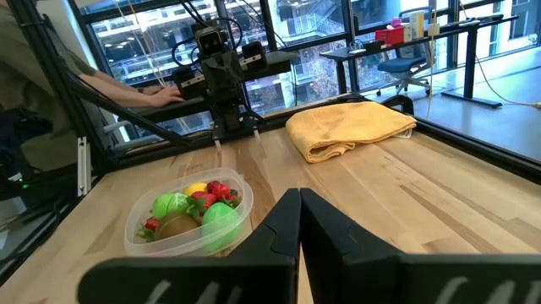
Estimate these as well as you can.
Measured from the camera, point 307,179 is 0.466 meters away.
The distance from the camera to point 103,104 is 0.639 meters.
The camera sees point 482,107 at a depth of 2.689 meters.
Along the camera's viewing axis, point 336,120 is 0.604 meters out.
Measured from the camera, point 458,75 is 3.407 meters away.
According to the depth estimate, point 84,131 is 0.656 meters from the camera.
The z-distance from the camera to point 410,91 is 3.502 meters.
